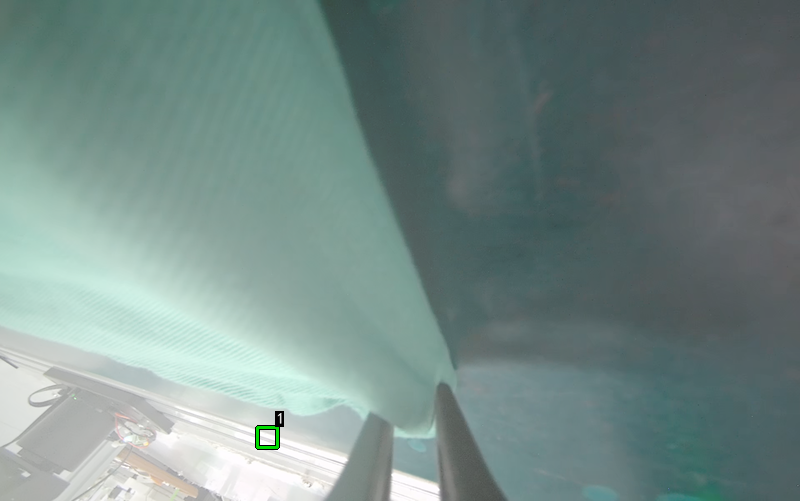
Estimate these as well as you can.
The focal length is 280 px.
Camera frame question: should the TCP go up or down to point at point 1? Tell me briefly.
Down, in the image.

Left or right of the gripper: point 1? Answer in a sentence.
I'd say left.

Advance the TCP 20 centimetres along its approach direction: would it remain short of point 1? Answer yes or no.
No.

